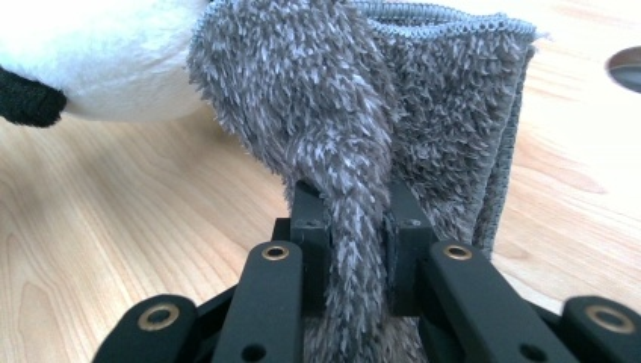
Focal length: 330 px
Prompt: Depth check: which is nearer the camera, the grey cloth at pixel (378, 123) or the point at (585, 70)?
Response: the grey cloth at pixel (378, 123)

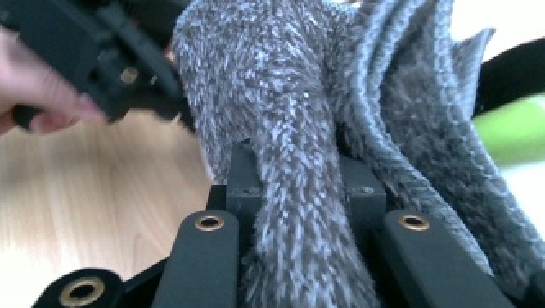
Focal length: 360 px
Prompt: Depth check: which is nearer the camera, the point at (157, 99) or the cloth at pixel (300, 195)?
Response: the cloth at pixel (300, 195)

